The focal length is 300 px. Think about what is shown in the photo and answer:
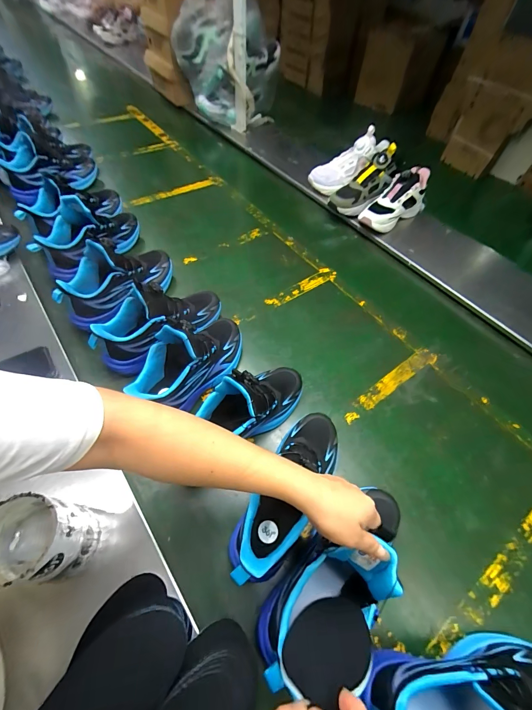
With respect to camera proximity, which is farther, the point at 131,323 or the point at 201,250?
the point at 201,250

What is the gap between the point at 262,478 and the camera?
27.7cm

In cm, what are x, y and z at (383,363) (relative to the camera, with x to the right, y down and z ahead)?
(24.4, 1.7, 63.0)

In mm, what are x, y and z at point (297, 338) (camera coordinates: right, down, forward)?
(67, -36, 655)

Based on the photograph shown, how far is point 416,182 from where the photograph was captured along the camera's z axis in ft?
2.737

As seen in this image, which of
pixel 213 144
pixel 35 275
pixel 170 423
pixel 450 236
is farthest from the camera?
pixel 213 144

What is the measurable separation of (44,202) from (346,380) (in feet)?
2.736

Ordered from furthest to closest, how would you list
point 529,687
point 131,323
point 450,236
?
point 450,236 → point 131,323 → point 529,687

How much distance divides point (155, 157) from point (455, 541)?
4.487ft

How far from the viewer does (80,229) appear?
26.34 inches

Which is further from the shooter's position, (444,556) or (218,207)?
(218,207)

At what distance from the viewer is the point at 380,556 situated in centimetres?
31.4

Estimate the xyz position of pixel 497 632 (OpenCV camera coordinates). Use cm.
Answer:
(30.3, 36.3, 39.7)

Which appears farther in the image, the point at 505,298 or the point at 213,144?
the point at 213,144

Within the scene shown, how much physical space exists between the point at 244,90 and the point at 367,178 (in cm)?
67.0

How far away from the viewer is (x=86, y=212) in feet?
2.152

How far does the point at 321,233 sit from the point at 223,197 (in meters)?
0.325

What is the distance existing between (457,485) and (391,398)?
0.175m

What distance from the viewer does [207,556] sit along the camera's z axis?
0.435m

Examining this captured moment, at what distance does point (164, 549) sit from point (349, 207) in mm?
919

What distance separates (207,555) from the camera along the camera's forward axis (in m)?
0.437

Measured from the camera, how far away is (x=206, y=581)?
1.353 ft

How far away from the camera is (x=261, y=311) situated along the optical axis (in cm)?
68.9
